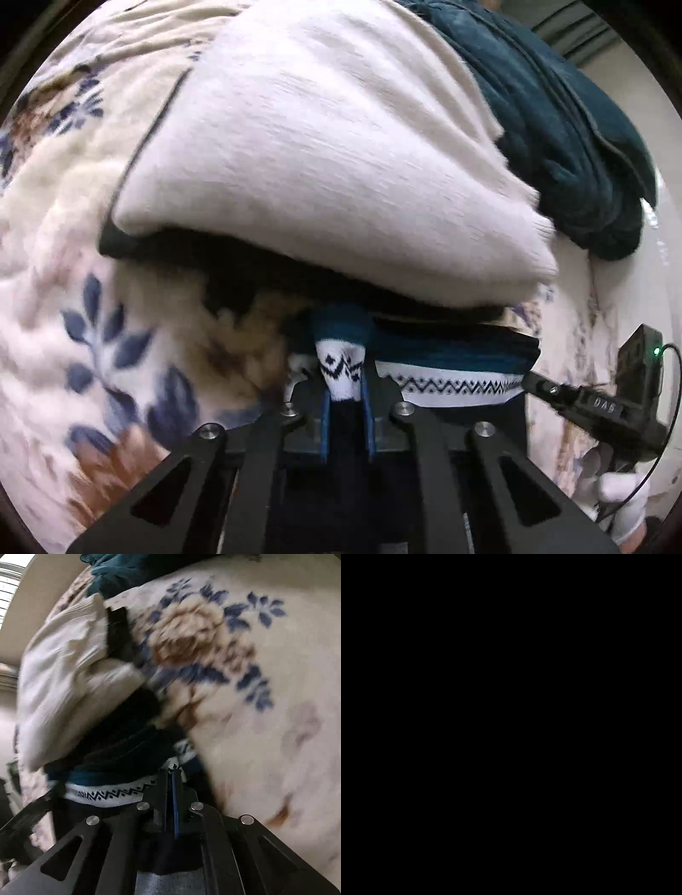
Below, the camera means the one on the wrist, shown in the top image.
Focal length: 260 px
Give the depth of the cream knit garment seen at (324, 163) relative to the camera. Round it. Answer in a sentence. I'd say 3 inches.
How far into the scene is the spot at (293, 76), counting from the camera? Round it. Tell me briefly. Somewhere near 3 inches.
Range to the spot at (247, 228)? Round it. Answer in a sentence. It's roughly 3 inches from the lens.
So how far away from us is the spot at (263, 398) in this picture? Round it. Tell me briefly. 5 inches.
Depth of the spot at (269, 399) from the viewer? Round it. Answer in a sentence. It's about 5 inches away.
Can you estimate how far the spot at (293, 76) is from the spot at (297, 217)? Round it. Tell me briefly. Around 2 inches, point to point.
